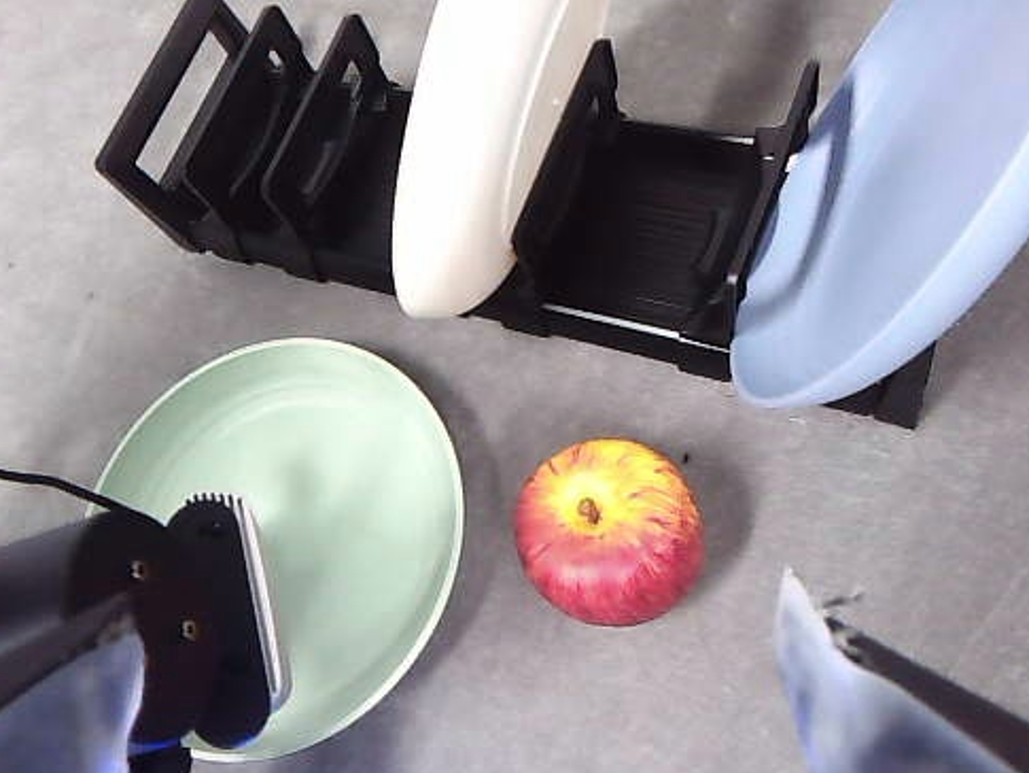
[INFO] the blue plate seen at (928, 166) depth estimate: 0.35 m.
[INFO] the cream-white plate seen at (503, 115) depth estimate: 0.32 m.
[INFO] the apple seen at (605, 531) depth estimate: 0.35 m.
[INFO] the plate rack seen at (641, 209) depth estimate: 0.47 m.
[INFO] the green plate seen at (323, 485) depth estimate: 0.47 m.
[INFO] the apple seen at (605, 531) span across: 0.07 m.
